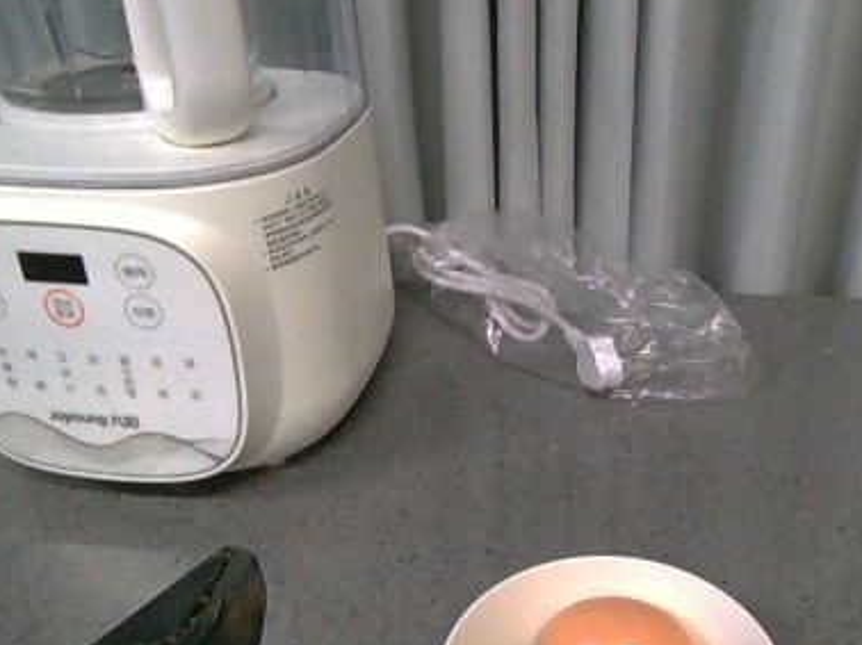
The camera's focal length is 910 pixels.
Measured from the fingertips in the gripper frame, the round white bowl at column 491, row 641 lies 0.03 meters to the left, 0.18 meters down and 0.16 meters forward.
